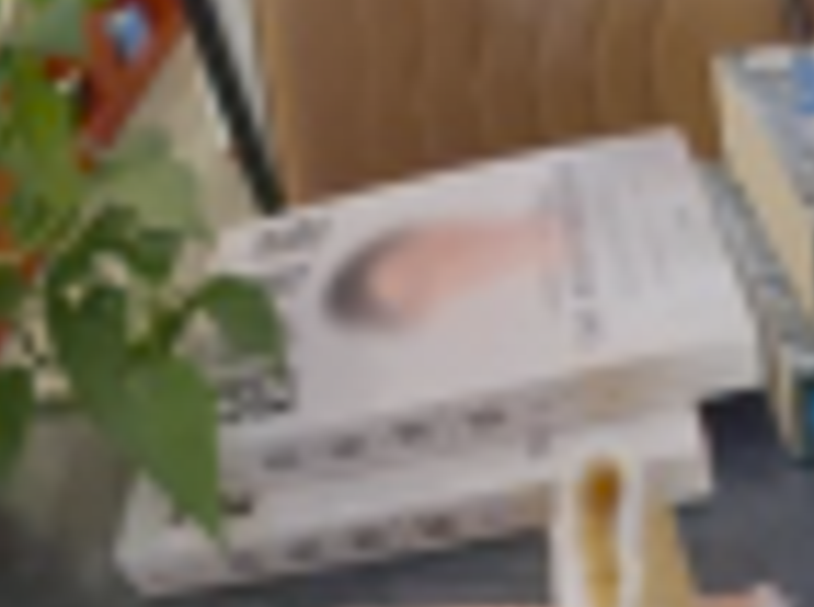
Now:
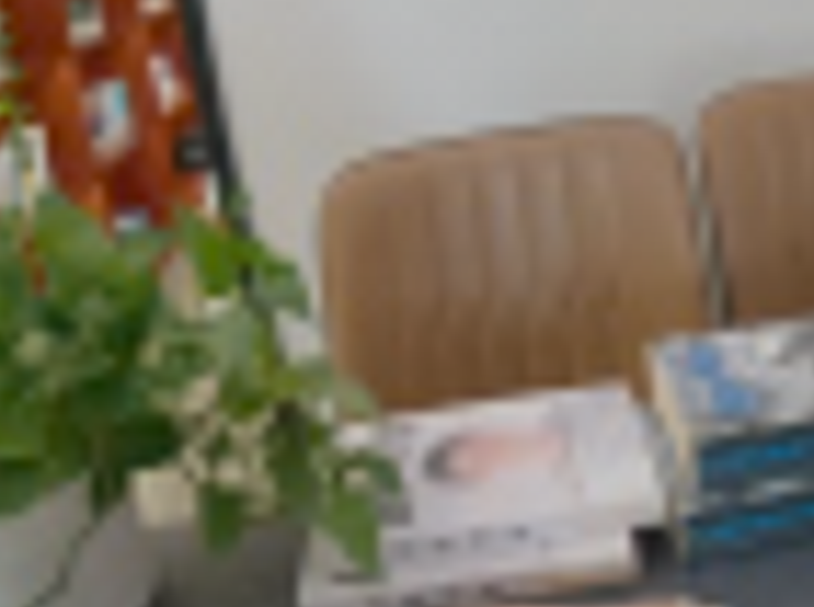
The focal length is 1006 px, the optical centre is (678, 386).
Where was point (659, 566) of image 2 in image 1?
[745, 478]
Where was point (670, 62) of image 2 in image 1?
out of view
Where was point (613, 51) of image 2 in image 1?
out of view
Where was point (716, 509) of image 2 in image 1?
out of view
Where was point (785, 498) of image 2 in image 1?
out of view
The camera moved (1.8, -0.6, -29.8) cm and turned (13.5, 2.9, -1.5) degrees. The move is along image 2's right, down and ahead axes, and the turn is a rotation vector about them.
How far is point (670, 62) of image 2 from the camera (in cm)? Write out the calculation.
In image 1: out of view, so can't triangulate
Depth ≈ 159.5 cm
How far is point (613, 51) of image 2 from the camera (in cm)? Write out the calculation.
In image 1: out of view, so can't triangulate
Depth ≈ 156.8 cm
